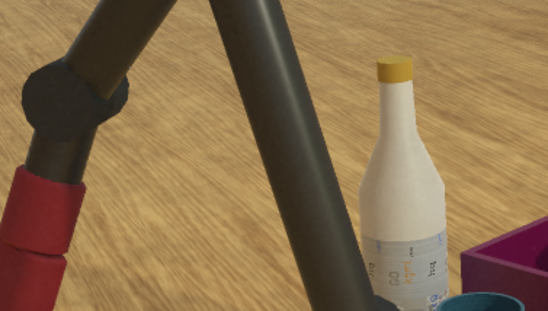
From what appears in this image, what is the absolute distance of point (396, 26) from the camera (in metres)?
2.841

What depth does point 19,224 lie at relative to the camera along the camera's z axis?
42.26 inches

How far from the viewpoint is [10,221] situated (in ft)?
3.536

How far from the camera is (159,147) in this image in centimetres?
206.8

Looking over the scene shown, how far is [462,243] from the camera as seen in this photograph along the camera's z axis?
155.6 centimetres
